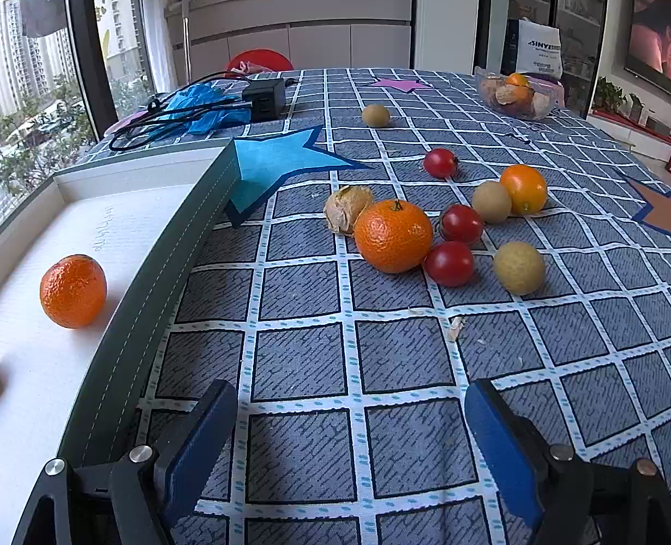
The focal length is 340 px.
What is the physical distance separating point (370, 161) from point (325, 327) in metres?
0.16

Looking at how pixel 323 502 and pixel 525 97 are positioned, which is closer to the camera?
pixel 323 502

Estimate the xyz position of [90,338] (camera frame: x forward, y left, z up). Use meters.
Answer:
(0.136, 0.125, -0.031)

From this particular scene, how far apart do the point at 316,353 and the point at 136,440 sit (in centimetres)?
8.4

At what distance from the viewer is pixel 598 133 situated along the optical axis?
0.35 m

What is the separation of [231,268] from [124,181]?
0.540 feet

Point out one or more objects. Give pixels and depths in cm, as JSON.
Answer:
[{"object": "tray", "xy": [150, 278], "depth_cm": 12.4}]

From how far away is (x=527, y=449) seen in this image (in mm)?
63

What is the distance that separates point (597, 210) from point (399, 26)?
5.036ft

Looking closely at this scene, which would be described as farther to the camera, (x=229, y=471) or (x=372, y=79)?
(x=372, y=79)

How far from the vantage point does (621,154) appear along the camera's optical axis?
0.30 meters

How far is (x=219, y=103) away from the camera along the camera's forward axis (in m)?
0.33

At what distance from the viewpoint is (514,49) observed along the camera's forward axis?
1247 millimetres

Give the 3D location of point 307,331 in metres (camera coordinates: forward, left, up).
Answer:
(0.140, 0.012, -0.025)

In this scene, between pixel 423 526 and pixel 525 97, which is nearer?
pixel 423 526

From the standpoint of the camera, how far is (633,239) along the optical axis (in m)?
0.18

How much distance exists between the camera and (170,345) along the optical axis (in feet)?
0.45

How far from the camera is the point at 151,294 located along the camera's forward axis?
0.407 feet
